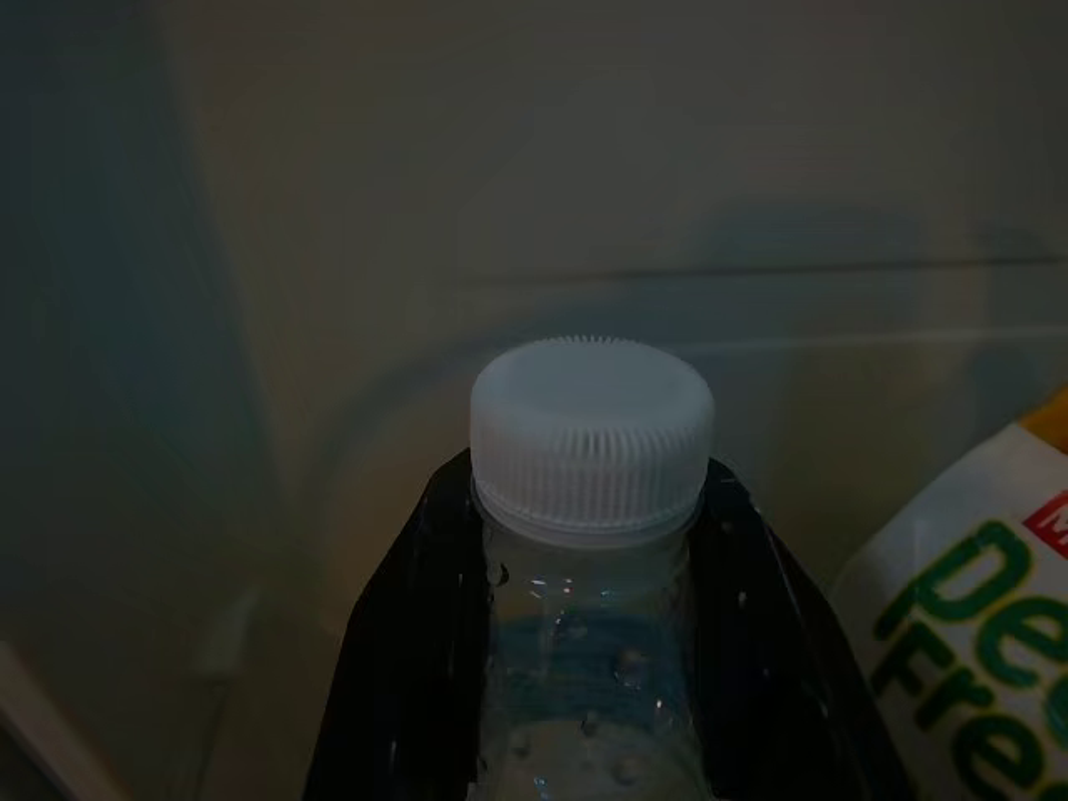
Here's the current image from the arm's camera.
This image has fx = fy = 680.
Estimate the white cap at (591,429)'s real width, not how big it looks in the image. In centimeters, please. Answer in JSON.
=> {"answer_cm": 2.6}
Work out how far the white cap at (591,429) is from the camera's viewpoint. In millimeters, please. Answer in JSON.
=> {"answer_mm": 67}
